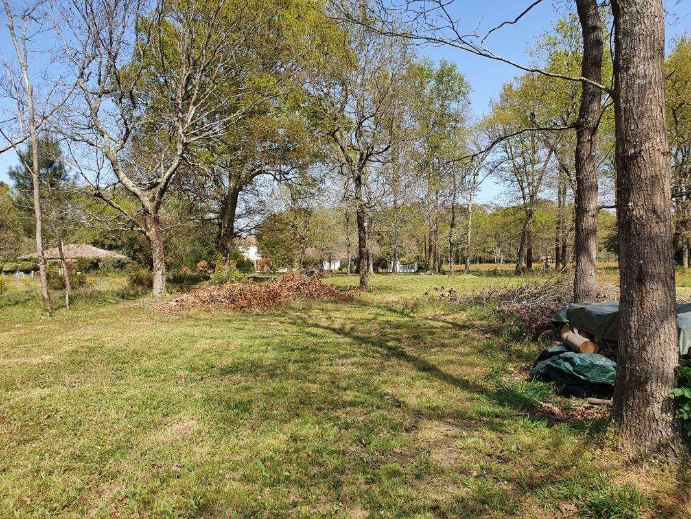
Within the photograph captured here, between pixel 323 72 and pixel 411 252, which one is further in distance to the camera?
pixel 411 252

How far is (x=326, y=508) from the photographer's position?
2.54 m

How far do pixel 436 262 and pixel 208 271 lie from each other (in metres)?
24.4

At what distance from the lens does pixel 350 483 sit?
2809mm

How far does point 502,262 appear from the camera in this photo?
52469 mm

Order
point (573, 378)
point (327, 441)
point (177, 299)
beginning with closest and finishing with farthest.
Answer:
point (327, 441) < point (573, 378) < point (177, 299)

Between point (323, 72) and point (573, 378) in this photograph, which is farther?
point (323, 72)

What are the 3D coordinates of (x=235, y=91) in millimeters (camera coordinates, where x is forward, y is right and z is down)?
(15609, -4838, -7407)

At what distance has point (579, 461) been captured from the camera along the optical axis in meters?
2.89

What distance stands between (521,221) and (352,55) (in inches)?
897

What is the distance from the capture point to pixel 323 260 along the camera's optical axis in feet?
156

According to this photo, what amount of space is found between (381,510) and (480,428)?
1.61 metres

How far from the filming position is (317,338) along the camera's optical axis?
7.72 m

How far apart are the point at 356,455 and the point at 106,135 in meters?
14.5

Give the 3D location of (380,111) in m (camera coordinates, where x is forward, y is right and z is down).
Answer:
(13.93, 1.39, -5.82)

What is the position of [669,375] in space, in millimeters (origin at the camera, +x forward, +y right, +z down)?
(2707, 2478, 889)

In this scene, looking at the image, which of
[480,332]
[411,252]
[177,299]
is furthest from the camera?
[411,252]

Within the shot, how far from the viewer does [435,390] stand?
15.7 feet

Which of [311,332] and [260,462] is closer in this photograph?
[260,462]

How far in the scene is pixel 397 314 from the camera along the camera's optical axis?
10688 millimetres

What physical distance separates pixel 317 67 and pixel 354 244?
25035 mm

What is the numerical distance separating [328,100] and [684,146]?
863 inches

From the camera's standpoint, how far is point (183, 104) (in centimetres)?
1529
